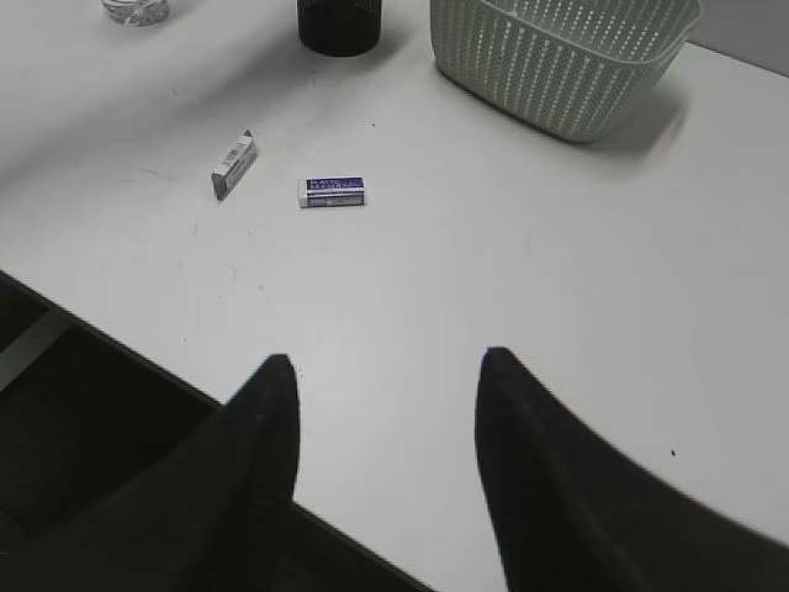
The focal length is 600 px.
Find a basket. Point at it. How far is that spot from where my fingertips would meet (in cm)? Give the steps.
Where the fingertips would meet: pixel (391, 400), depth ≈ 12.1 cm
Basket: pixel (565, 64), depth ≈ 44.6 cm
Forward = object depth - fingertip depth = 44.6 - 12.1 = 32.5 cm
Right of the fingertips ≈ 12.4 cm
Down from the fingertips ≈ -17.9 cm
Straight-line distance = sqrt(forward^2 + right^2 + down^2) = sqrt(32.5^2 + 12.4^2 + (-17.9)^2) = 39.1 cm
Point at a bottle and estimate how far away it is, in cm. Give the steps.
Position in the image: (338, 27)
Edges: (300, 28), (380, 28)
Span in pixels = 380 - 300 = 80 px
True span ≈ 7.3 cm
Depth = focal length * true span / span in pixels = 600 * 7.3 / 80 = 54.8 cm
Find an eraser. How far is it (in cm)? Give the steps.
Position in the image: (340, 191)
Edges: (298, 193), (366, 191)
Span in pixels = sqrt((366 - 298)^2 + (193 - 191)^2) = 68 px
True span ≈ 4.9 cm
Depth = focal length * true span / span in pixels = 600 * 4.9 / 68 = 43.2 cm
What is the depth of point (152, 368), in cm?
36.0
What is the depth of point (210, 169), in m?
0.457
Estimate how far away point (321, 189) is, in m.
0.439
